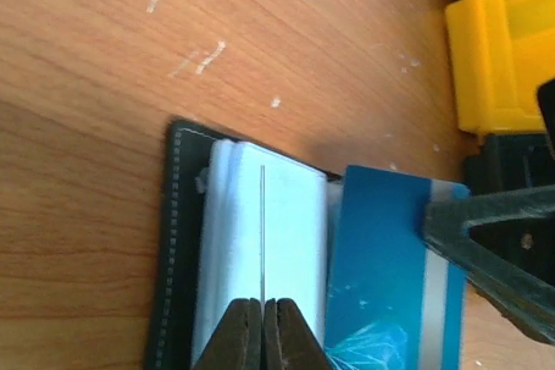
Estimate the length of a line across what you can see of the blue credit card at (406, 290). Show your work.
Actual span ≈ 5.3 cm
Endpoints: (328, 286), (462, 293)
Span in pixels = √((462 − 328)² + (293 − 286)²) = 134 px
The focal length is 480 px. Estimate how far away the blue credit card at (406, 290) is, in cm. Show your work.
Distance = focal length × actual span / span in pixels = 480 × 5.3 / 134 = 19.0 cm
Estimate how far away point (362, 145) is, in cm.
25.3
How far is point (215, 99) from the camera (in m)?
0.178
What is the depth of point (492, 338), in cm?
35.0
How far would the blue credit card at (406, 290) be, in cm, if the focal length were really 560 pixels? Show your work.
Distance = focal length × actual span / span in pixels = 560 × 5.3 / 134 = 22.1 cm
